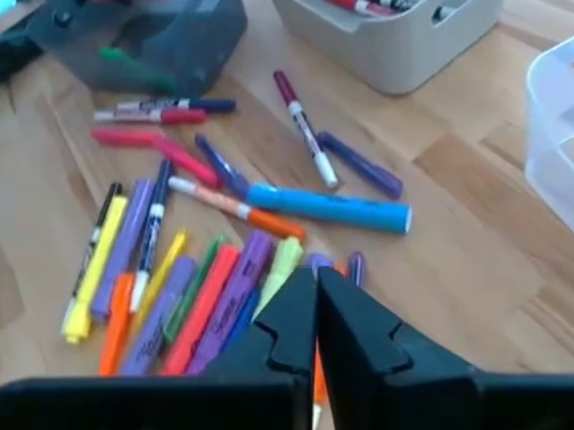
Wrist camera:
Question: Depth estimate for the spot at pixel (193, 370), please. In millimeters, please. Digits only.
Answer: 274

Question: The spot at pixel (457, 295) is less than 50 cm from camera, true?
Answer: Yes.

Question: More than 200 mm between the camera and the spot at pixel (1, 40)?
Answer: Yes.

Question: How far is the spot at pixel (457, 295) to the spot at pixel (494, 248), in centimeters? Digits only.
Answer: 3.8

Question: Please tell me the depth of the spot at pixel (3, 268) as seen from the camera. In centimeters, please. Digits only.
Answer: 38.6

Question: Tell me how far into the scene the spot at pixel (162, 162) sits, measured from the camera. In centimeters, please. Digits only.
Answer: 38.0

